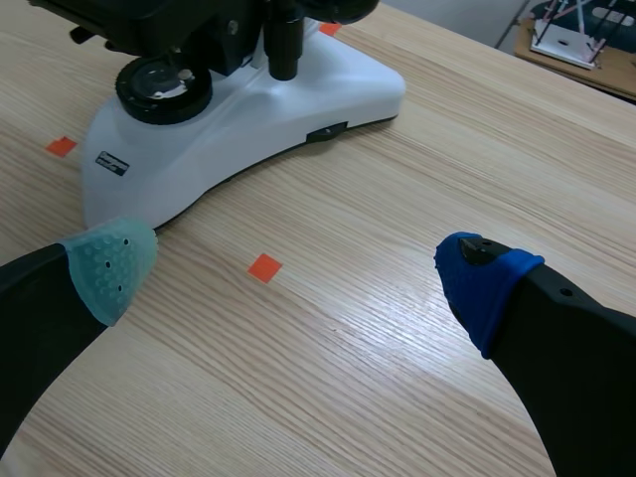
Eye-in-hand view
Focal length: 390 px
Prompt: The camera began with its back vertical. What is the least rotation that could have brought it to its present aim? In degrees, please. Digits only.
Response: 60

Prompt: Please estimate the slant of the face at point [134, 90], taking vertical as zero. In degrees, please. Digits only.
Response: 81

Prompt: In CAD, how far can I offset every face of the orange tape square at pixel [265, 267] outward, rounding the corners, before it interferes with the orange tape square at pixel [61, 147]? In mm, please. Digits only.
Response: 195

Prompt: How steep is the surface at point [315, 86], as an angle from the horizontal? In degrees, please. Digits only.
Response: 23

